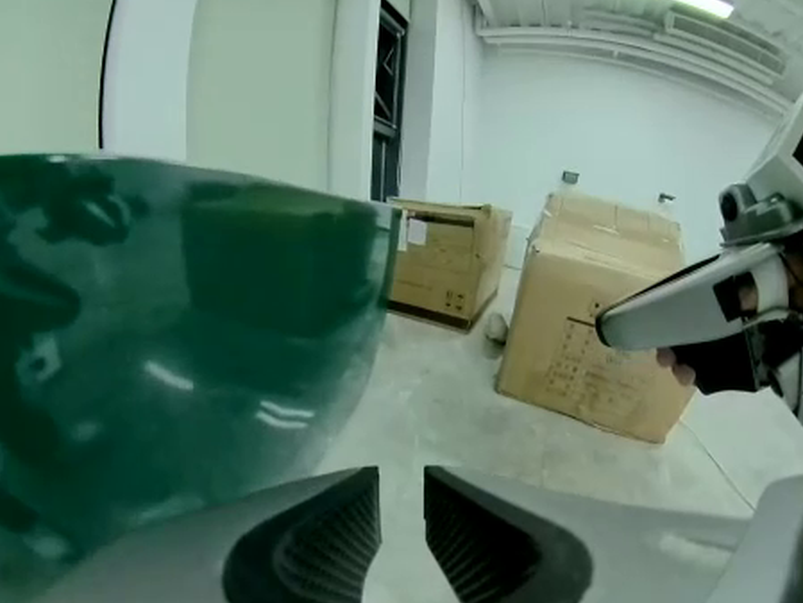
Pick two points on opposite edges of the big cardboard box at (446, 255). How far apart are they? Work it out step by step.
Physical span ≈ 48.9 cm
Opposite edges: (441, 323), (451, 207)
Span in the image = √((451 − 441)² + (323 − 207)²) = 116 px
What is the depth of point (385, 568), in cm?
37.2
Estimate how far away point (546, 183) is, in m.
2.424
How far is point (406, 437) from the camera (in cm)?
64.1
